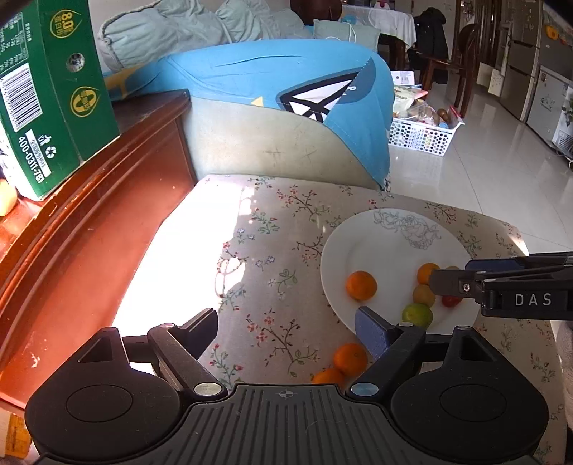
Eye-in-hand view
For this image, determine the depth of point column 231, row 36.
Approx. 0.717 m

Where along the depth axis is point column 93, row 147, counting from the camera?
Approx. 0.195 m

Looking at this photo, what's the depth of point column 71, row 350?
Approx. 0.208 m

How far does the camera sit from point column 246, row 155?
Approx. 0.405 m

Need to know if point column 496, row 112 is further from the camera than point column 232, row 249. (yes/no)
Yes

Could you work out the distance between point column 71, row 350 and point column 496, row 112?
Approx. 3.161 m

Find out if point column 369, row 323 is farther than 0.3 m from the camera
(yes/no)
No

